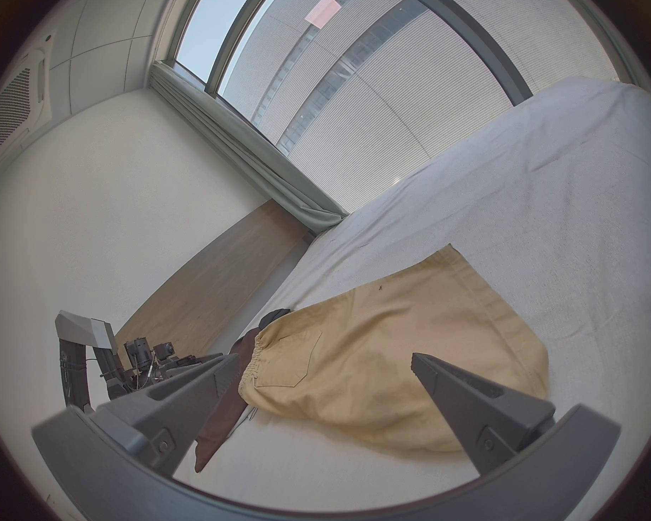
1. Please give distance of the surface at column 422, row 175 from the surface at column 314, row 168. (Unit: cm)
About 74.1 cm
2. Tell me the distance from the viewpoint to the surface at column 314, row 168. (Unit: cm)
About 118.2 cm
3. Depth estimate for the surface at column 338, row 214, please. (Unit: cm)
About 123.9 cm
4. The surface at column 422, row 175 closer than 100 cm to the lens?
Yep
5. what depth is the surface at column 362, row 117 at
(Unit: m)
About 0.877 m
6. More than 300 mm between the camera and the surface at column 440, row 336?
Nope
